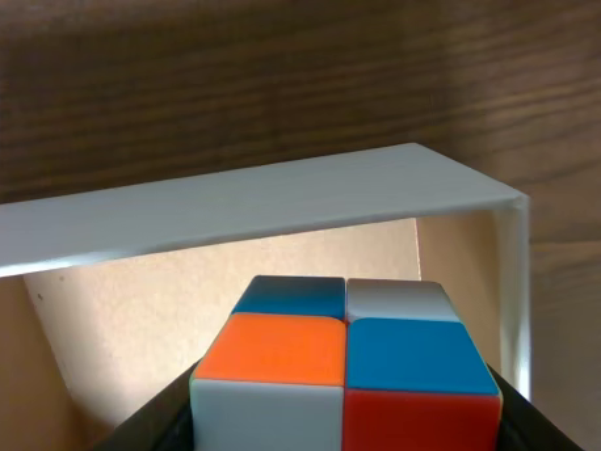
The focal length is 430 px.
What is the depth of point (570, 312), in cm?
22.0
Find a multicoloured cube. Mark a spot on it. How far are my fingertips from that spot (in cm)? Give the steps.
Where the fingertips would meet: pixel (340, 390), depth ~ 9.5 cm
Multicoloured cube: pixel (297, 413), depth ~ 6.9 cm
Forward = object depth - fingertip depth = 6.9 - 9.5 = -2.6 cm
Right of the fingertips ~ -0.7 cm
Down from the fingertips ~ -0.6 cm
Straight-line distance = sqrt(forward**2 + right**2 + down**2) = sqrt((-2.6)**2 + (-0.7)**2 + (-0.6)**2) = 2.8 cm
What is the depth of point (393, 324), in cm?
8.8
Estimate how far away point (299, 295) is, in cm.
9.8
